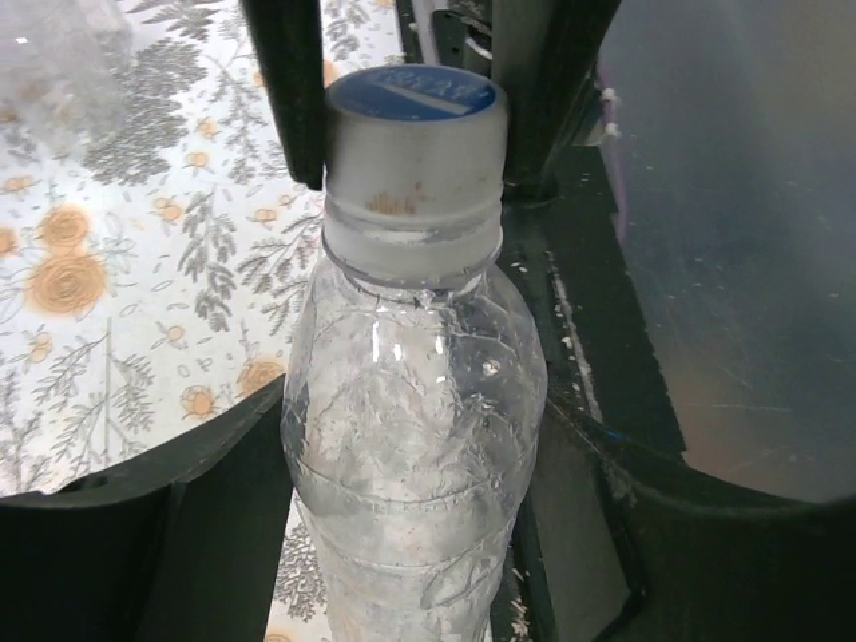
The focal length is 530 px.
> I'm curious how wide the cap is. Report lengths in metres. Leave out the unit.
0.03
